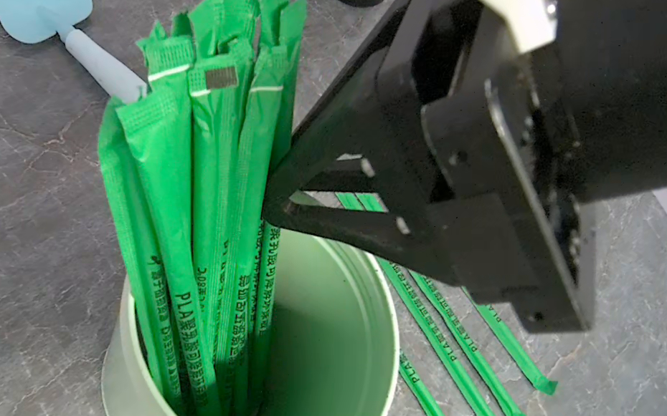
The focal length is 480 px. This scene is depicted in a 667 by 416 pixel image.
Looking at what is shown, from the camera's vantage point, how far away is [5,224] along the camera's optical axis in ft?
0.902

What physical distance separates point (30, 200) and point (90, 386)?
0.124m

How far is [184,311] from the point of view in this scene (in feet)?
0.523

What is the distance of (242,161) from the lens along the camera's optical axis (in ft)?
0.484

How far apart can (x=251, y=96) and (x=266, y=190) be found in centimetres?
3.1

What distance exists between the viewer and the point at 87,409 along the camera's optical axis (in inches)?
10.05

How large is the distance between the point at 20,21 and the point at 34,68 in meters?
0.036

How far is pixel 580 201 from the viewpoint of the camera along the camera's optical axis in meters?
0.116

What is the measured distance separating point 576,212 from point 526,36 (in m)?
0.038

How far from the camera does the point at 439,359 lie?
1.296 feet

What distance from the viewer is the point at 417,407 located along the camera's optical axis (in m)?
0.368

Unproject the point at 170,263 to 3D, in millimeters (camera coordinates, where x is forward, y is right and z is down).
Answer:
(148, -53, 17)

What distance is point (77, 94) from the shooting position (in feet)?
1.110

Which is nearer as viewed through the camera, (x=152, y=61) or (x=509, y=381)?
(x=152, y=61)

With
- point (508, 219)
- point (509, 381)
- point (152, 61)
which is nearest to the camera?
point (508, 219)

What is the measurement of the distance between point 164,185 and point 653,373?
51.9 centimetres

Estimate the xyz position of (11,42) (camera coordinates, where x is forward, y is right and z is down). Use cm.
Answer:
(33.0, -23.9, -11.7)

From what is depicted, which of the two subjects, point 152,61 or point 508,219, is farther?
point 152,61

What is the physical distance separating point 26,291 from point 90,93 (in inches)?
5.99

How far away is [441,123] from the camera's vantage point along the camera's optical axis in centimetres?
9.5

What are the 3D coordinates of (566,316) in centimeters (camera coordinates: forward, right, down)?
(10.9, 4.5, 2.1)

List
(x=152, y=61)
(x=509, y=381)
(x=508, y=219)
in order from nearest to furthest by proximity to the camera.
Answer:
(x=508, y=219) → (x=152, y=61) → (x=509, y=381)
